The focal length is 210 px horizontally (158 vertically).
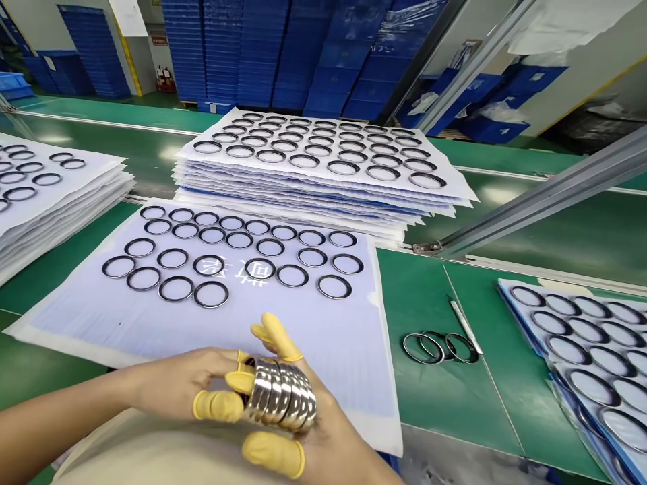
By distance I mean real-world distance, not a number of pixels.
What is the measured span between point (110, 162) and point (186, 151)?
0.935ft

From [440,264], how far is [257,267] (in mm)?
463

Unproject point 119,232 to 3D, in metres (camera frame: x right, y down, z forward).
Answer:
(-0.391, -0.026, 0.310)

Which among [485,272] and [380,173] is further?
[485,272]

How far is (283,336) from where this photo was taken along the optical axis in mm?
206

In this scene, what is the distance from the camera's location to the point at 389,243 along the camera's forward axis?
57.3 centimetres

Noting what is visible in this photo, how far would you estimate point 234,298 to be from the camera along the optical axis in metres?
0.316

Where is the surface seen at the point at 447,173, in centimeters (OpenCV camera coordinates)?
(19.8, -16.1, 48.1)

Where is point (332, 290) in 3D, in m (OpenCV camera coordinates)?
(0.009, 0.107, 0.389)

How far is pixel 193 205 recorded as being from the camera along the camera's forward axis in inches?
16.11

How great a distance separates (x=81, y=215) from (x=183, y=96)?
4.451 metres

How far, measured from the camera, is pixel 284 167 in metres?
0.369

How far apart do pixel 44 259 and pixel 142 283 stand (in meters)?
0.325

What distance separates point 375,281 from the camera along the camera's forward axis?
1.432 ft

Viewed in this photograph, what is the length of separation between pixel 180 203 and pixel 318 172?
0.996 feet

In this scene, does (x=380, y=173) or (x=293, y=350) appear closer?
(x=293, y=350)

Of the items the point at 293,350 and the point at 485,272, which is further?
the point at 485,272

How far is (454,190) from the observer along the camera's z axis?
1.478 ft

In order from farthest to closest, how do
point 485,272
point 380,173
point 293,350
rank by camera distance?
point 485,272
point 380,173
point 293,350

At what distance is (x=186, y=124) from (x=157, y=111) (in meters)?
0.348

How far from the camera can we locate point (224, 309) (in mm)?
297

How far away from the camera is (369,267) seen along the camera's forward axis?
454 millimetres

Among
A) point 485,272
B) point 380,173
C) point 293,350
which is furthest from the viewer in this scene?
point 485,272
